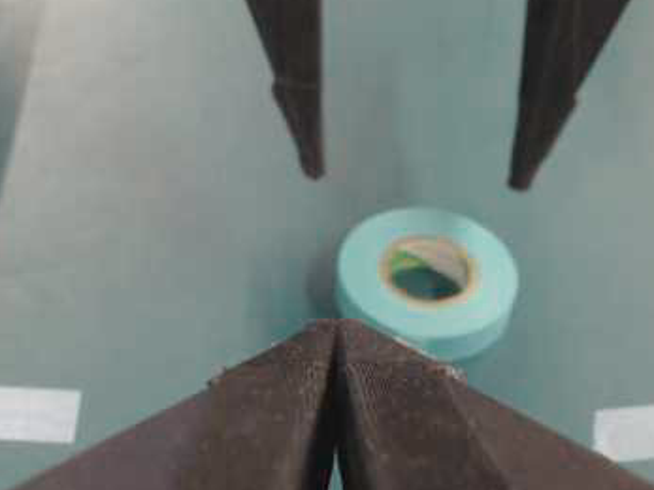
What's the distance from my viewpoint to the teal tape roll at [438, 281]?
around 14.7 in
